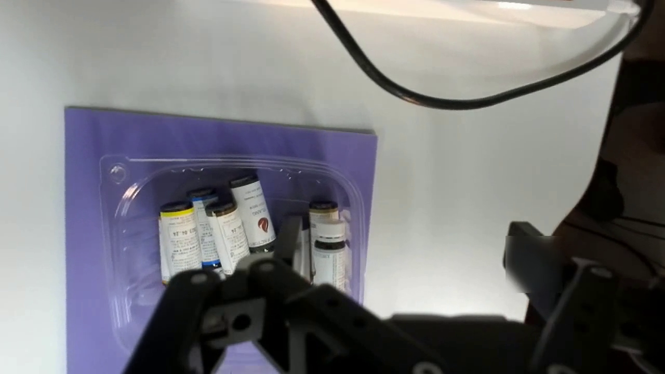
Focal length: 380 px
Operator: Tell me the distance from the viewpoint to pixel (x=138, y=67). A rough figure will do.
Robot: ~31 cm
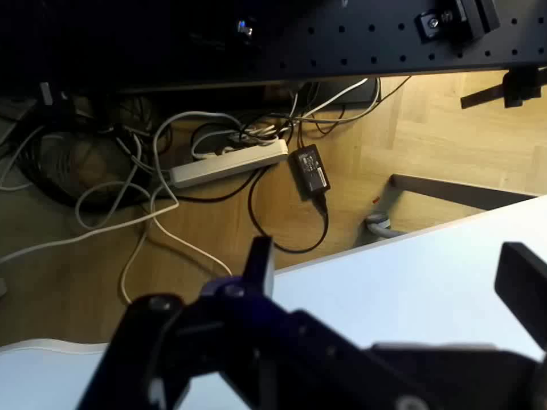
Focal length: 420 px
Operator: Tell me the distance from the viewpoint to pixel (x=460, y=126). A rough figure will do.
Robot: ~121 cm
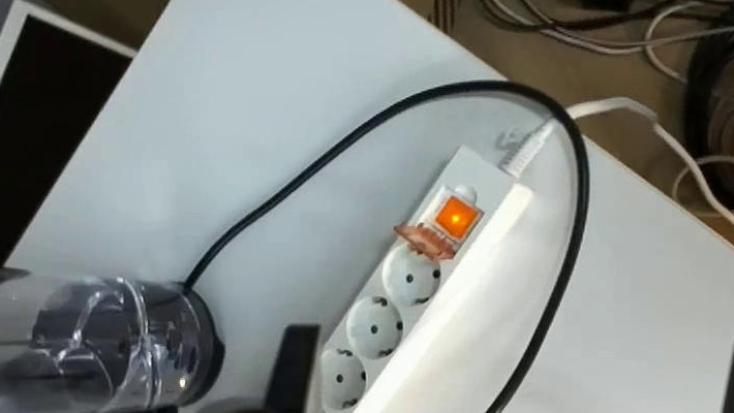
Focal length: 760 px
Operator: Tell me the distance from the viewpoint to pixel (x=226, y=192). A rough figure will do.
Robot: ~60 cm
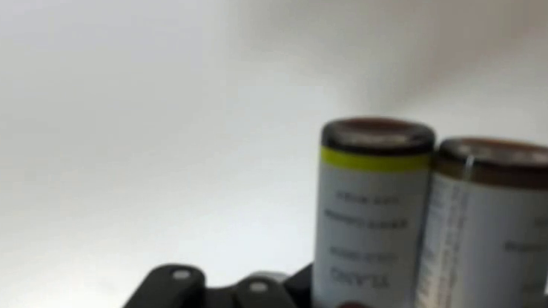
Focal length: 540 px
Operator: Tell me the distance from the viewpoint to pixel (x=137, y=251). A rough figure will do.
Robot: ~24 cm
